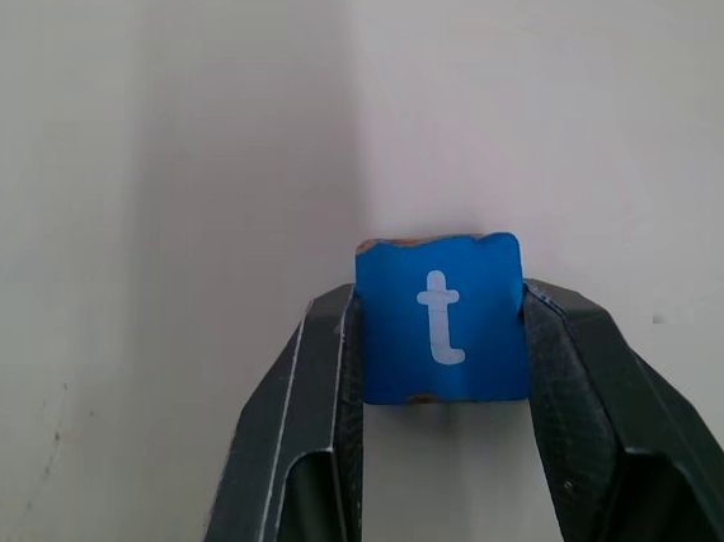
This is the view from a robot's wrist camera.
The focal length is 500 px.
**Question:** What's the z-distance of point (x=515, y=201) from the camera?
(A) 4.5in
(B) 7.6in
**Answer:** A

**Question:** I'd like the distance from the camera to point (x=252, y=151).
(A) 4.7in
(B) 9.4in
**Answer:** A

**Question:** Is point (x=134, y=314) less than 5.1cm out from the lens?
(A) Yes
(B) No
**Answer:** B

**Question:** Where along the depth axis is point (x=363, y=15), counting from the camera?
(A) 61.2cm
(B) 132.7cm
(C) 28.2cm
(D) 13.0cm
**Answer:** D

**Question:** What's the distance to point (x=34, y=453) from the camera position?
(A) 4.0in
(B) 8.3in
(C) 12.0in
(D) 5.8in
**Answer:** A

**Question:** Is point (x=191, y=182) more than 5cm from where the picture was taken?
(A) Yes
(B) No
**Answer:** A

